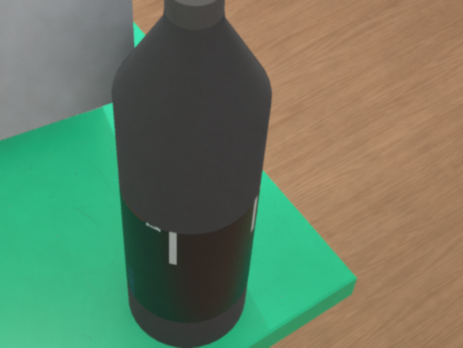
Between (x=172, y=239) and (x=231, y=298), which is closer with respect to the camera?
(x=172, y=239)

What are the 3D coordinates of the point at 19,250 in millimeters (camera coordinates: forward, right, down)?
(714, -163, 59)

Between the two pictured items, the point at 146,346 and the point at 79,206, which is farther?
the point at 79,206

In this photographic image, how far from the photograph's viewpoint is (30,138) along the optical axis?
0.778 meters

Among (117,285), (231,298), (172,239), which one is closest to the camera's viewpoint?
(172,239)

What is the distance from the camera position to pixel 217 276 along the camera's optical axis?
59.8 centimetres

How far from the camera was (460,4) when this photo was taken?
2.044 m

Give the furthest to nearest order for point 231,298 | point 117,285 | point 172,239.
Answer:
point 117,285, point 231,298, point 172,239

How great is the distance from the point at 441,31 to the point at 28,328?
59.21 inches

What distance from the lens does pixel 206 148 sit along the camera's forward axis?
48.5 centimetres

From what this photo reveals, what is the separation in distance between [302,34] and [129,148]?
4.928ft

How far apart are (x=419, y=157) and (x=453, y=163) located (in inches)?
2.63

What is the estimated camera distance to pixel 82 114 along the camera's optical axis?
79.5cm

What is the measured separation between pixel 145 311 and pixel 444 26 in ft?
4.939

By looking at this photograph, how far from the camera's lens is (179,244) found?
55.8 cm

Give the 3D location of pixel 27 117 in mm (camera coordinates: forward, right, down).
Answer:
(537, -117, -32)

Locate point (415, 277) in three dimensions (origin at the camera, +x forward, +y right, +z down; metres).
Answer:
(1.637, 0.323, 0.181)

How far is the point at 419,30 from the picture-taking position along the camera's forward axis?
6.533ft

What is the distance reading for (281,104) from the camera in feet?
6.078

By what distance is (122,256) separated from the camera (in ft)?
2.350

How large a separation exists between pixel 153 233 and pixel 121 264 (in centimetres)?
16.2

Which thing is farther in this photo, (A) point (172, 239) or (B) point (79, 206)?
(B) point (79, 206)

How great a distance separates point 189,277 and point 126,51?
0.150 meters
